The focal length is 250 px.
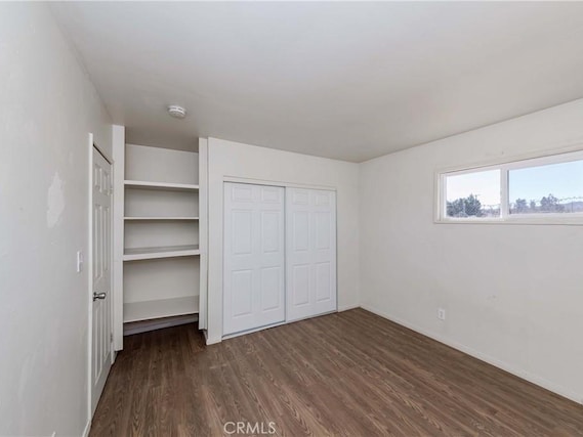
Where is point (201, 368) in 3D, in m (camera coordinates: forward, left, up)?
(2.42, 0.85, -1.43)

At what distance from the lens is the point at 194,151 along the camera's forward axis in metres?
3.55

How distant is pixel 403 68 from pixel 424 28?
1.06 ft

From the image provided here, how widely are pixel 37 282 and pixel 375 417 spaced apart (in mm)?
2166

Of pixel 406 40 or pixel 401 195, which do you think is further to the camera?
pixel 401 195

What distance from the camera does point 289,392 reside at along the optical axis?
209cm

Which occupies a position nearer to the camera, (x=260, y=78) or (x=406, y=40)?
(x=406, y=40)

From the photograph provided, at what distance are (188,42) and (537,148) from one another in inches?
111

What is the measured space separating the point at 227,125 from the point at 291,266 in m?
1.98

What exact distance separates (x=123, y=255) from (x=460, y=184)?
3769 millimetres

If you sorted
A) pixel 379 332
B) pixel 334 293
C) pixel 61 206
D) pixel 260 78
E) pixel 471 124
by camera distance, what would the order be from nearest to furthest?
pixel 61 206 < pixel 260 78 < pixel 471 124 < pixel 379 332 < pixel 334 293

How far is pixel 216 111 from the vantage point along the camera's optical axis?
7.30ft

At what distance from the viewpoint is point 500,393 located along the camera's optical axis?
2.02m

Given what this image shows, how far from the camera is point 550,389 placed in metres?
2.04

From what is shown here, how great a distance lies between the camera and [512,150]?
230 cm

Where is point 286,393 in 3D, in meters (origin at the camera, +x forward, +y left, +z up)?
(2.07, 0.04, -1.44)

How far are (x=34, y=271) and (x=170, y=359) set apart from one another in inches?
76.9

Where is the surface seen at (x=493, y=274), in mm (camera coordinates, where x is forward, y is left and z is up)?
(2432, -1988, -553)

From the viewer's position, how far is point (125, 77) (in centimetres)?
173

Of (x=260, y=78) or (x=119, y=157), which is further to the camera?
(x=119, y=157)

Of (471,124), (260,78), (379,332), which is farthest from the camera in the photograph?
(379,332)

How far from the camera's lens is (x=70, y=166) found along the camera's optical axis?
1429 millimetres

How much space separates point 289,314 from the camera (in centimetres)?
347
